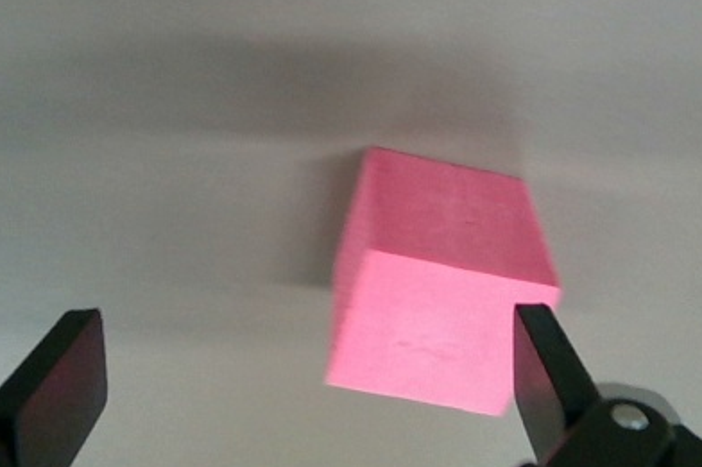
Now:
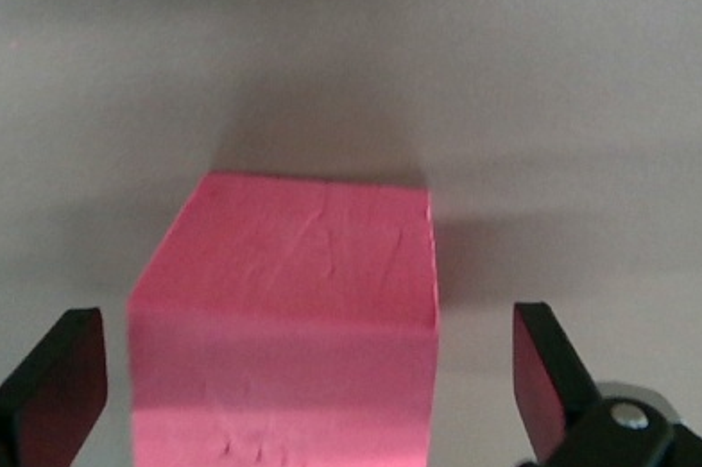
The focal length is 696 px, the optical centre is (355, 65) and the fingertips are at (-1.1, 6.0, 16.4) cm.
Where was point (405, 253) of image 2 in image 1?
[526, 231]
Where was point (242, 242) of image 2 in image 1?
[419, 207]
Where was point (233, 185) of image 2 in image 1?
[393, 160]
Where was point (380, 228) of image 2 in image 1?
[505, 209]
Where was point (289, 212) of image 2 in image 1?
[439, 187]
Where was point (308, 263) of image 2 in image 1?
[467, 228]
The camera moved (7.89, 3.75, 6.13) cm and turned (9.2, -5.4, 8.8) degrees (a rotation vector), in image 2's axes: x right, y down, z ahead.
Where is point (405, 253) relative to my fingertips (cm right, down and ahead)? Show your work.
In image 1: (526, 231)
Lens distortion: small
With the camera's turn undone = (526, 231) rotated by (-9.2, 5.4, -8.8) degrees = (643, 325)
Parallax in x = 643 - 405 = 238 px
Pixels from centre = 643 - 355 = 288 px
Depth = (focal length * move right - pixels from centre * move ahead) / parallax = (696 * 7.89 - 288 * 6.13) / 238 = (5491.44 - 1765.44) / 238 = 3726 / 238 = 15.7 cm
Right of the camera = (x - centre x) * depth / focal length = (405 - 355) * 15.7 / 696 = 1.1 cm
Down from the camera = (y - centre y) * depth / focal length = (253 - 65) * 15.7 / 696 = 4.2 cm
Offset = (right, down, depth) - fingertips = (1.1, 4.2, 15.7) - (-1.1, 6.0, 16.4) = (2.2, -1.8, -0.7) cm
Between the fingers? maybe
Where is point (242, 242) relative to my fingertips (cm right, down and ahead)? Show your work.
In image 1: (419, 207)
Lens distortion: small
With the camera's turn undone = (419, 207) rotated by (-9.2, 5.4, -8.8) degrees = (522, 314)
Parallax in x = 522 - 242 = 280 px
Pixels from centre = 522 - 355 = 167 px
Depth = (focal length * move right - pixels from centre * move ahead) / parallax = (696 * 7.89 - 167 * 6.13) / 280 = (5491.44 - 1023.71) / 280 = 4467.73 / 280 = 16.0 cm
Right of the camera = (x - centre x) * depth / focal length = (242 - 355) * 16.0 / 696 = -2.6 cm
Down from the camera = (y - centre y) * depth / focal length = (242 - 65) * 16.0 / 696 = 4.1 cm
Offset = (right, down, depth) - fingertips = (-2.6, 4.1, 16.0) - (-1.1, 6.0, 16.4) = (-1.5, -1.9, -0.4) cm
Between the fingers? no
